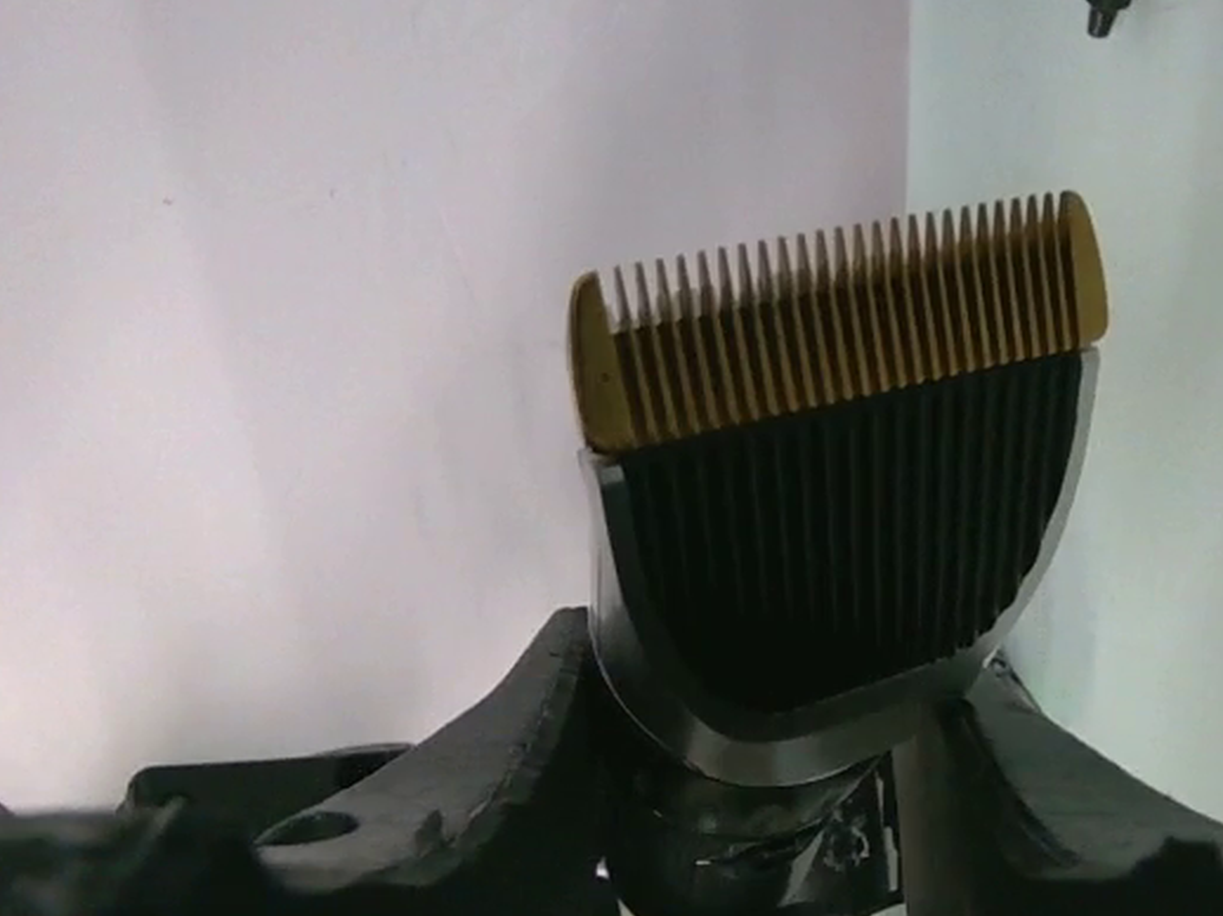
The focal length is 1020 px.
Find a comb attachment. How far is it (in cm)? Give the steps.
Location: (726, 341)
Endpoints: (575, 370), (1096, 255)
Span in pixels = √((1096 - 575)² + (370 - 255)²) = 534 px
True span ≈ 4.6 cm
Depth = focal length · true span / span in pixels = 1020 · 4.6 / 534 = 8.8 cm
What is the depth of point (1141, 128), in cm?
34.5
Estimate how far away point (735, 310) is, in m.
0.084
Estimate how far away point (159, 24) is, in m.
0.582
